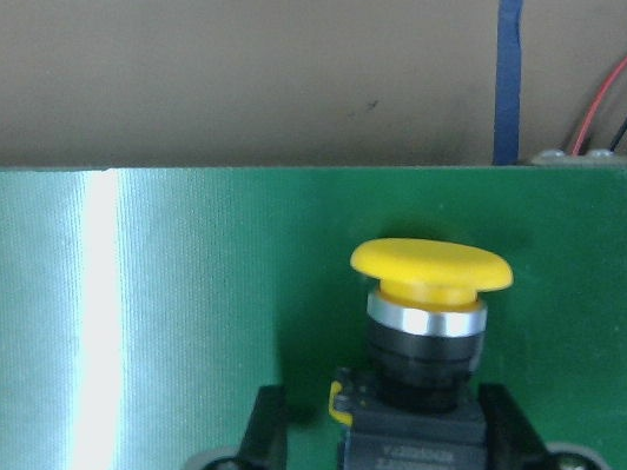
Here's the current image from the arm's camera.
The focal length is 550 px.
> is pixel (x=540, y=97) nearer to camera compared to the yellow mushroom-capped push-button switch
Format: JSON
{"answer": false}
